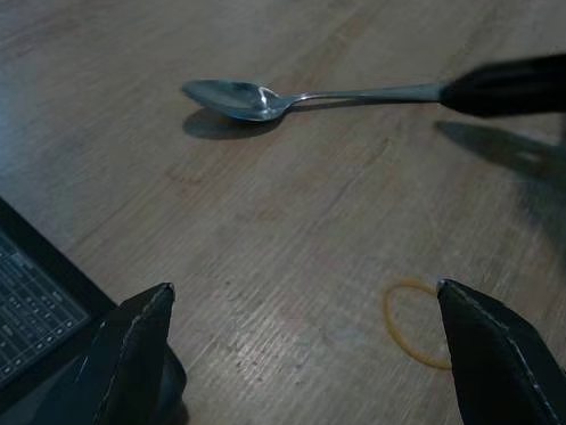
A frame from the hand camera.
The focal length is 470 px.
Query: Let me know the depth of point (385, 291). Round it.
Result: About 0.22 meters from the camera.
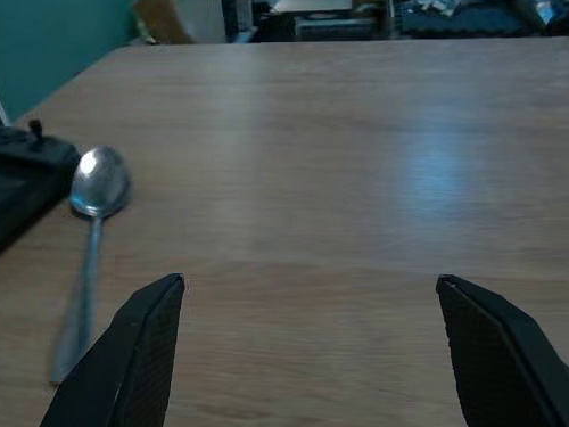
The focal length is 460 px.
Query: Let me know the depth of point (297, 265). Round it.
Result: About 0.25 meters from the camera.
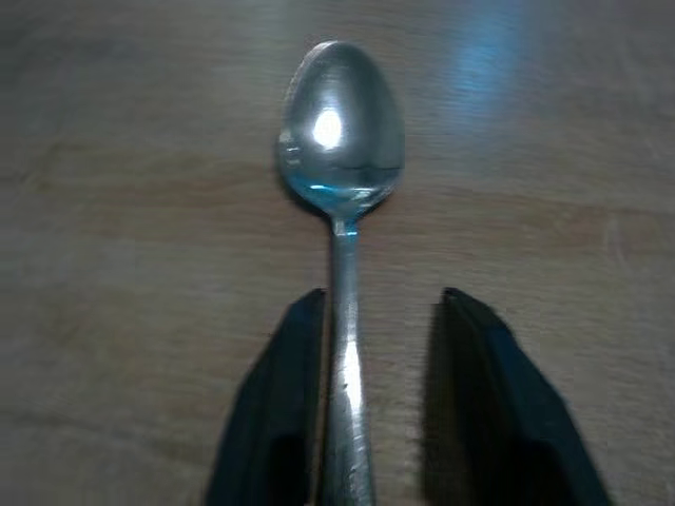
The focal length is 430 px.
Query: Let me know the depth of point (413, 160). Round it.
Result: About 0.13 meters from the camera.
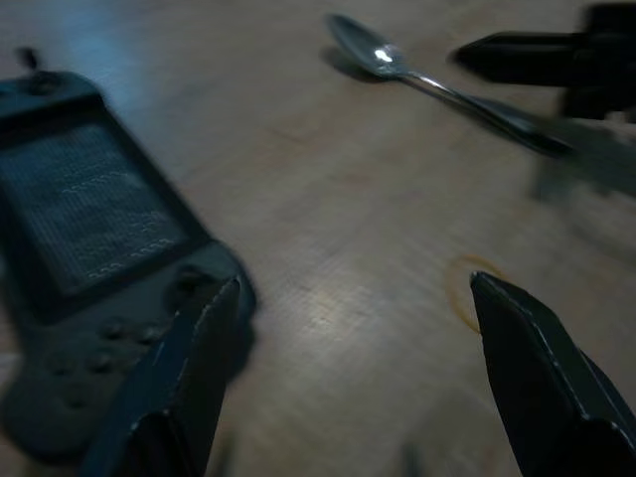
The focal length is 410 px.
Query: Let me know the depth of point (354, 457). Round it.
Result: About 0.15 meters from the camera.
